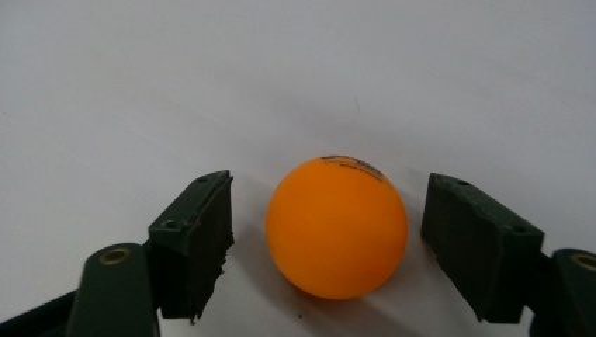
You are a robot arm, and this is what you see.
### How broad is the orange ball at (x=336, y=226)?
3.8 centimetres

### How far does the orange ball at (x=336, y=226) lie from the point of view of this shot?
7.7 centimetres

